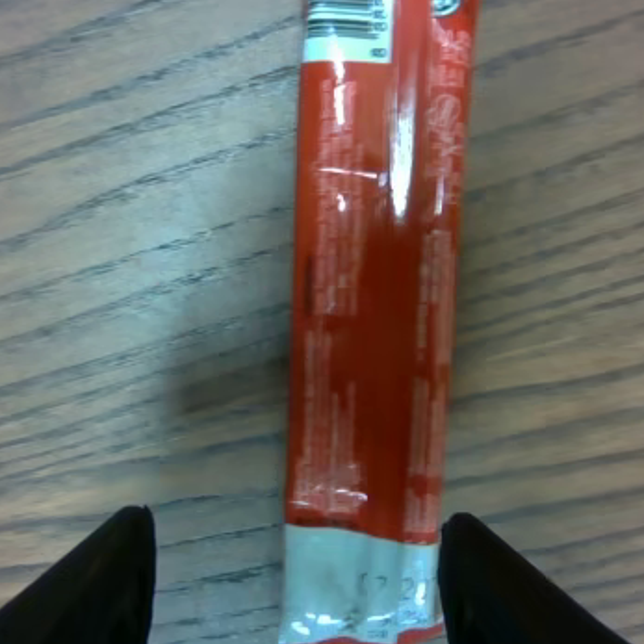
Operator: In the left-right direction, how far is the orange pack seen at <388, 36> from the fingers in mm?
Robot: 14 millimetres right
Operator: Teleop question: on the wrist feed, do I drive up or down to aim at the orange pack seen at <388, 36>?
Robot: up
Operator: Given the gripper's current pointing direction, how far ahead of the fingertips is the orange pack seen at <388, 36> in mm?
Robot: ~38 millimetres
